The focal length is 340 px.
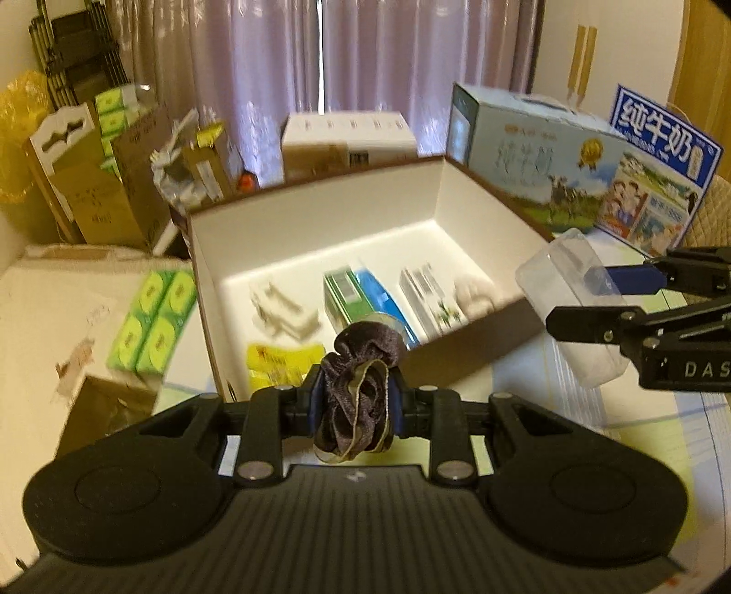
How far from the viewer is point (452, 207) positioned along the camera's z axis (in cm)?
46.4

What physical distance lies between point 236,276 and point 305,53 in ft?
3.753

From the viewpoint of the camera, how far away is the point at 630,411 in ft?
0.978

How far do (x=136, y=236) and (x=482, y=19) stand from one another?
143.2 cm

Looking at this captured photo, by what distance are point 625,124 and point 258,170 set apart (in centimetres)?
145.8

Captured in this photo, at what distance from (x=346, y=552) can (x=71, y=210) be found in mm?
1298

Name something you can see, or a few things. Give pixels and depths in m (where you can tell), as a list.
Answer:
- case (567, 291)
- white box (347, 137): 0.421 m
- yellow packet (279, 362): 0.332 m
- brown box (462, 362): 0.293 m
- dark purple scrunchie (365, 390)
- green carton (342, 297): 0.335 m

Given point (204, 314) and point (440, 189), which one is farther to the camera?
point (440, 189)

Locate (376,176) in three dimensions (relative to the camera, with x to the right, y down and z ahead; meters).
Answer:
(0.023, -0.147, 0.414)

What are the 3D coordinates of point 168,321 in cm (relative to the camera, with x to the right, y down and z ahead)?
(-37.4, 5.5, 59.8)

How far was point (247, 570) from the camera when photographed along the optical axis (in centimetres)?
3.6

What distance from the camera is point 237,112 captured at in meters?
1.294

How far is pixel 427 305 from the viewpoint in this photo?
1.213 ft

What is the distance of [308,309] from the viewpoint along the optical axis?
36.2 cm

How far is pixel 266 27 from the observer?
1.015 meters

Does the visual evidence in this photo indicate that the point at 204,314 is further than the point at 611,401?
No

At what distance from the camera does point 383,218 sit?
1.544ft

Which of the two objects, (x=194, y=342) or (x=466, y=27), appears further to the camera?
(x=466, y=27)
